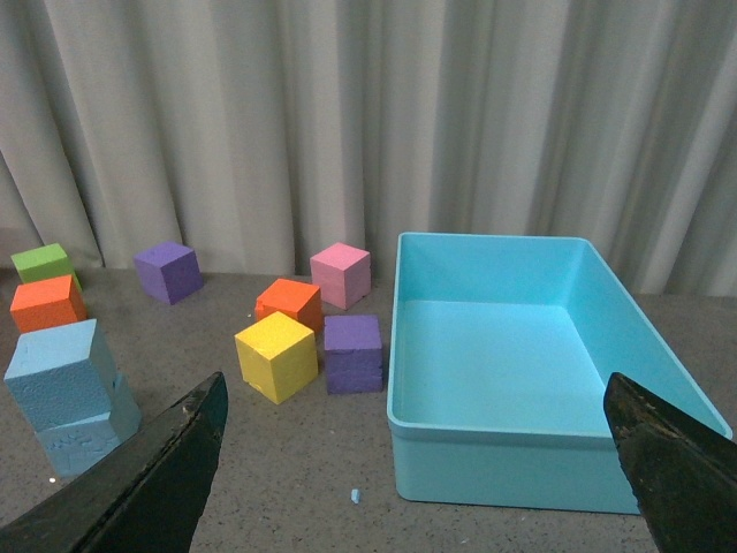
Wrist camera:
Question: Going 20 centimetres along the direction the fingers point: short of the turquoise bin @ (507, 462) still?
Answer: Nope

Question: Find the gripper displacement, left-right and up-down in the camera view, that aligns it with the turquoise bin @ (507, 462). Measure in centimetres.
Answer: 9.3 centimetres right and 21.2 centimetres down should do it.

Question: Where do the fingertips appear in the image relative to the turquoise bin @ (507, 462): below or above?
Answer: In the image, the fingertips are above the turquoise bin @ (507, 462).

